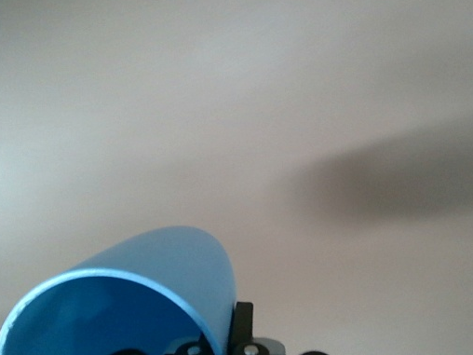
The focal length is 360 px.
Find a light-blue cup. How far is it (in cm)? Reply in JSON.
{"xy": [111, 316], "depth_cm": 17.0}
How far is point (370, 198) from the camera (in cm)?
33.5
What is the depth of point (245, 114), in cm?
34.6
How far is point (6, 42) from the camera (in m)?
0.409
